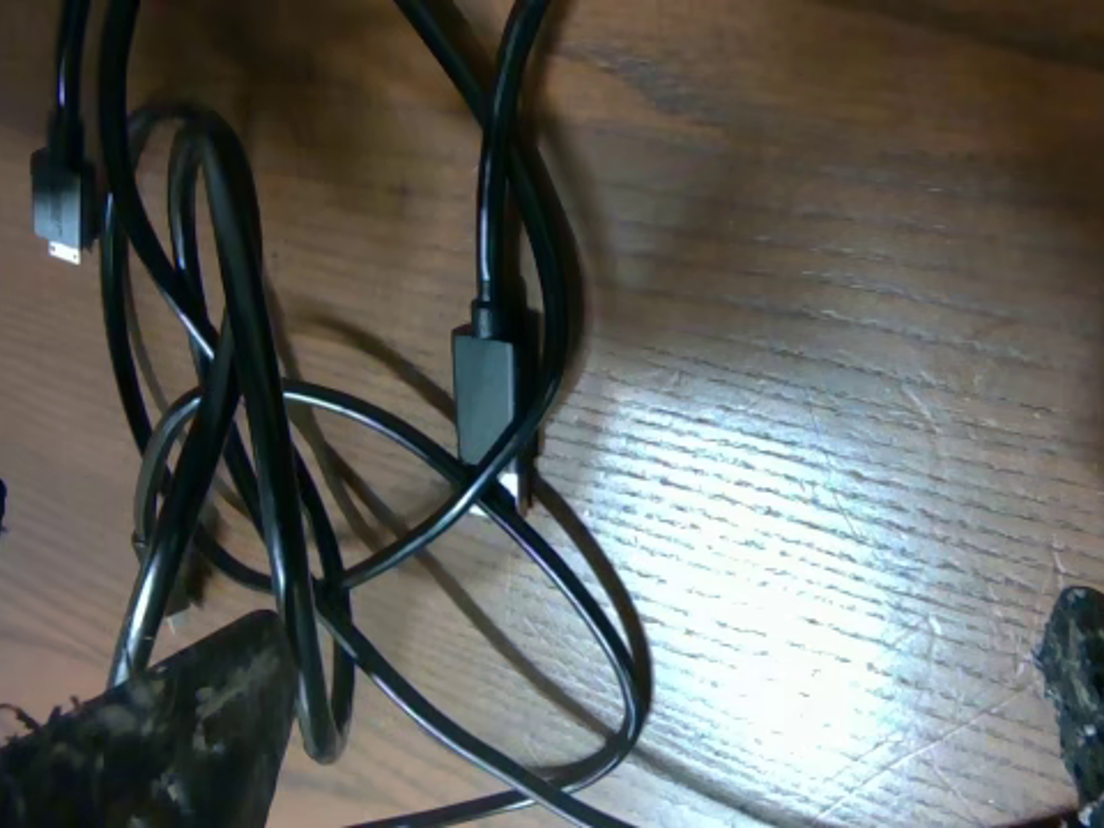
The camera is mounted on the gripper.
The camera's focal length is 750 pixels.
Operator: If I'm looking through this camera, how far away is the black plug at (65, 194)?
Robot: Its depth is about 6.4 in.
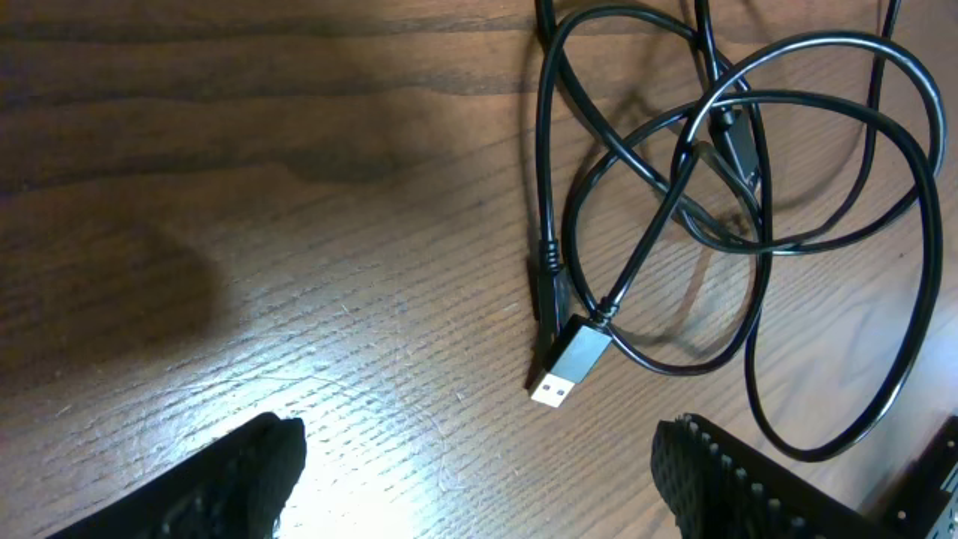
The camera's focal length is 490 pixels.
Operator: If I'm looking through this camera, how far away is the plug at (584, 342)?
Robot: Its depth is about 6.5 in.
